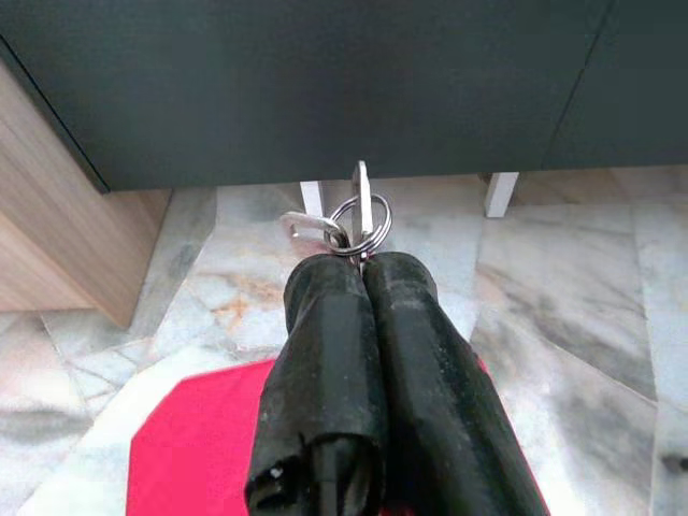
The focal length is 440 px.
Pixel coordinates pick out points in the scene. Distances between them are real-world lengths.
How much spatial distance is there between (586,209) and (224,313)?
809 millimetres

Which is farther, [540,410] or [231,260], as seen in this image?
[231,260]

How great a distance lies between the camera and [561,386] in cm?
72.8

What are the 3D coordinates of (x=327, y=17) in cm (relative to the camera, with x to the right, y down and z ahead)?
(-1.2, -28.6, 51.8)

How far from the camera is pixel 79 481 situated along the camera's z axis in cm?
69.6

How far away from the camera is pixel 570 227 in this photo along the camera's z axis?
91.6 centimetres

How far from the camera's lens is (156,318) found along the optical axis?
86.4 cm

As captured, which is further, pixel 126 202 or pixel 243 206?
pixel 243 206

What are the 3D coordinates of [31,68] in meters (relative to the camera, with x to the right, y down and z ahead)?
(-0.406, -0.248, 0.576)

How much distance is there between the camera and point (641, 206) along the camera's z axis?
935 mm

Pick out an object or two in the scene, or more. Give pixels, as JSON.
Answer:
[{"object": "keys", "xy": [349, 225]}]

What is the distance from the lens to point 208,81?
23.16 inches

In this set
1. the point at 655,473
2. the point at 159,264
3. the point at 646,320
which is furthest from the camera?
the point at 159,264

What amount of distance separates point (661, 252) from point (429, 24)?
70.5 centimetres

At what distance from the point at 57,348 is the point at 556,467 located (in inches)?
35.85

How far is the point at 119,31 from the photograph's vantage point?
534 millimetres

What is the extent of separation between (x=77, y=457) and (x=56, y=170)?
1.545ft

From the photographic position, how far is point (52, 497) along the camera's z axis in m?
0.69
